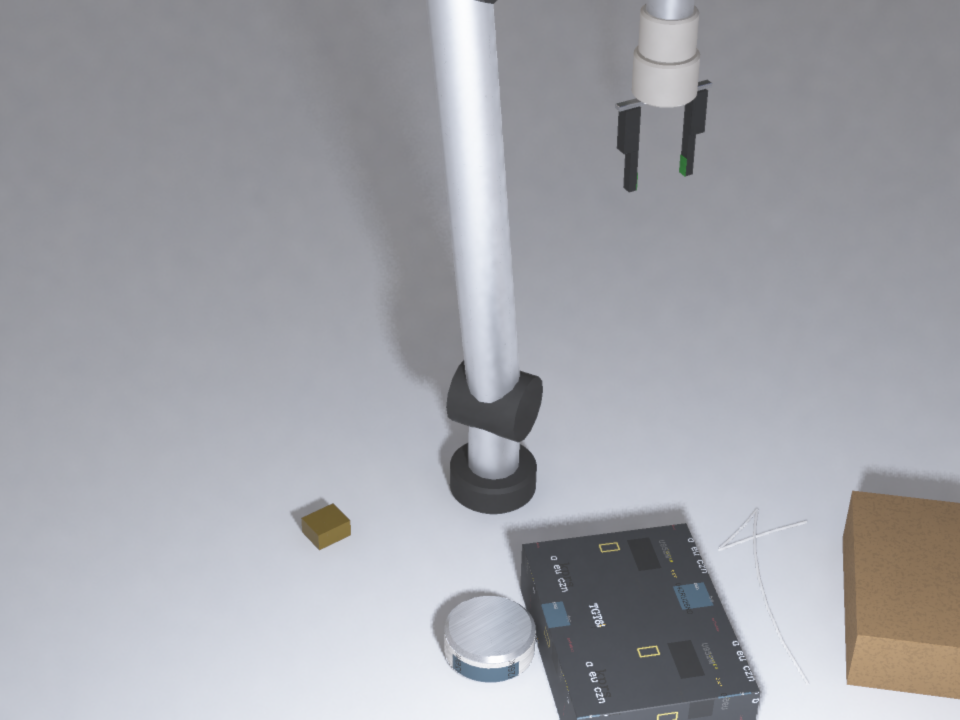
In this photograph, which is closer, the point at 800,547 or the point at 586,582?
the point at 586,582

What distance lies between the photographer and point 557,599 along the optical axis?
1.472 meters

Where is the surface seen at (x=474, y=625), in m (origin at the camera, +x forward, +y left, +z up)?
(1.482, 0.005, -0.246)

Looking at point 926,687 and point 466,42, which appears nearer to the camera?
point 466,42

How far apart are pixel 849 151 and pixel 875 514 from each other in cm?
84.7

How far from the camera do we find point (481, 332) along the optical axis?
4.954 feet

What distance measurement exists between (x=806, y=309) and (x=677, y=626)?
63.3cm

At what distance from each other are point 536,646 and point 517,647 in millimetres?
53

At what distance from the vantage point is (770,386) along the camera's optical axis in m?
1.833

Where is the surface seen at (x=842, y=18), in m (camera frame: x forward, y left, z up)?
(2.620, -0.595, 0.560)

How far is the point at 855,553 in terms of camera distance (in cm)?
152.0

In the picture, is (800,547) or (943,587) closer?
(943,587)

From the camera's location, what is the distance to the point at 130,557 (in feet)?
5.239

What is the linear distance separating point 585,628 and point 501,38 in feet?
4.384

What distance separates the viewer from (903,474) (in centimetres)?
171.3

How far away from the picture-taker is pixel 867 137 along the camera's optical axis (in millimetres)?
2303

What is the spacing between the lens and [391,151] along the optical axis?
2252 mm
